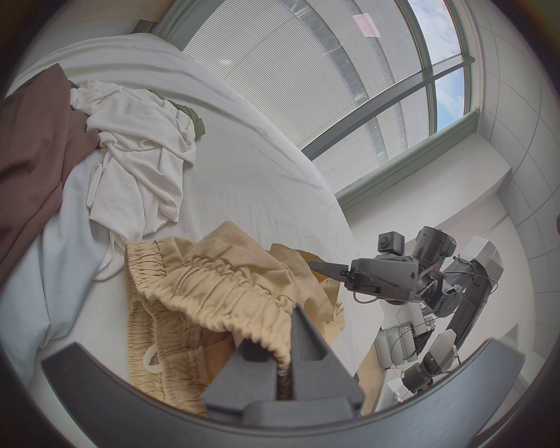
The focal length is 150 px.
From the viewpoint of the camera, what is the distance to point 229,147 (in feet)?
1.196

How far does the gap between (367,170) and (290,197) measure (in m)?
1.603

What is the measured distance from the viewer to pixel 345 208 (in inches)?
75.92

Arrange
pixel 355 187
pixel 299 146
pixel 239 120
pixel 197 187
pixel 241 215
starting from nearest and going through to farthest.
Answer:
1. pixel 197 187
2. pixel 241 215
3. pixel 239 120
4. pixel 299 146
5. pixel 355 187

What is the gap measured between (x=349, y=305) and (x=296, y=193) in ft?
1.507

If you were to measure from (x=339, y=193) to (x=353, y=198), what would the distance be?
0.217 metres

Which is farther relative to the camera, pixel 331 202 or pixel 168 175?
pixel 331 202

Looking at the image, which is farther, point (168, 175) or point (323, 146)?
point (323, 146)

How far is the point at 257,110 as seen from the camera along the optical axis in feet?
2.679

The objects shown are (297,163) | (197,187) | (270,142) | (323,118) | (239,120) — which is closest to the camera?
(197,187)

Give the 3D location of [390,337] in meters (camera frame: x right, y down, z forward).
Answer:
(1.581, 1.626, 1.521)

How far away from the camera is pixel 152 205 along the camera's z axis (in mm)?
146

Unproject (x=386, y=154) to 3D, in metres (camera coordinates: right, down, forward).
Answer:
(1.233, -0.811, 1.429)

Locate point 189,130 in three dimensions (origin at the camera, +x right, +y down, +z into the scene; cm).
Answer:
(-15.8, -16.5, 21.4)

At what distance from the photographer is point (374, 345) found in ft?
5.172

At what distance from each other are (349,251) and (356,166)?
3.999 ft

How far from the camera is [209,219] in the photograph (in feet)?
0.742

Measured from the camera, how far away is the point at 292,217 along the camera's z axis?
45.0 centimetres

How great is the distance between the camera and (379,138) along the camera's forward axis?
4.173ft

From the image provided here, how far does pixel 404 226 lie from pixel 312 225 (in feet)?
5.779

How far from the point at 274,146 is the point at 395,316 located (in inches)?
109.97

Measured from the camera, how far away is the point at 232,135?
1.317ft

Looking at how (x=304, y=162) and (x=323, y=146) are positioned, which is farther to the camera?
(x=323, y=146)
